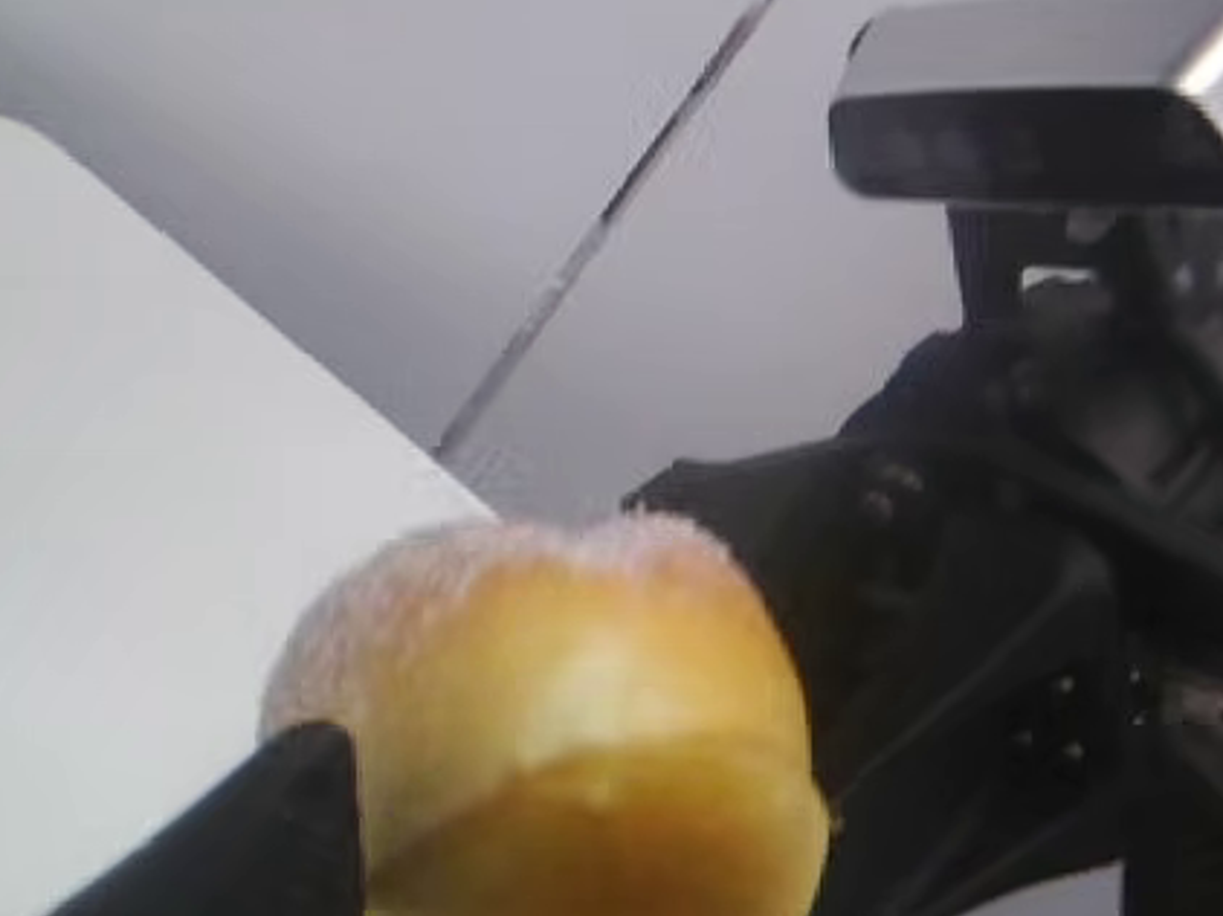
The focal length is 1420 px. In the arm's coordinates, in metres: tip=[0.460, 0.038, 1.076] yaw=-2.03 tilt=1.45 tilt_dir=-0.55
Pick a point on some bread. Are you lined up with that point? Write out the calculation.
Bread: at (560, 844)
Going straight down, the gripper lands at: (747, 820)
Gap right in the image ≈ -0.014 m
Gap up in the image ≈ -0.007 m
Image right, in the arm's axes = (cos(yaw), sin(yaw)) = (cos(-2.03), sin(-2.03)) = (-0.443, -0.896)
Image up, in the arm's axes = (-sin(yaw), cos(yaw)) = (0.896, -0.443)
Move = gap right · image right + gap up · image up = -0.014 · (-0.443, -0.896) + (-0.007) · (0.896, -0.443) = (0.000, 0.016) m
New position = tip + move = (0.460, 0.038) + (0.000, 0.016) = (0.460, 0.054) m
Distance to move = √(0.000² + 0.016²) = 0.016 m
Lined up (within 0.02 m)? 0.016 < 0.02, so yes
